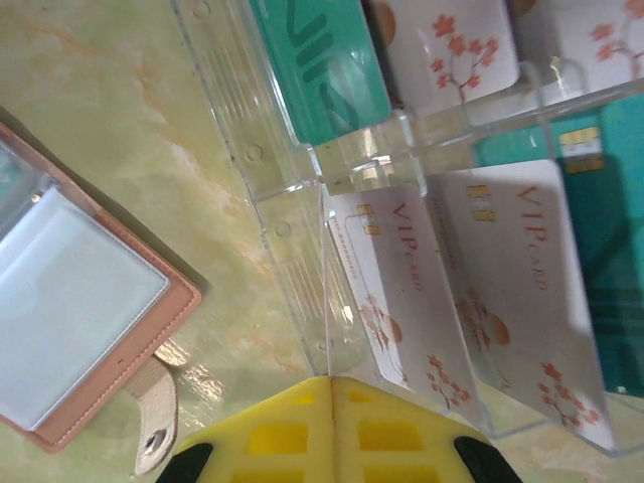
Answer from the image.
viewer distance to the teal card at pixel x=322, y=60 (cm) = 12
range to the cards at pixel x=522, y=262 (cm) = 11
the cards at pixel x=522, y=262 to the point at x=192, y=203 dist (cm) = 14
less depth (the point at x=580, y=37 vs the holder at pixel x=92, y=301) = point at x=580, y=37
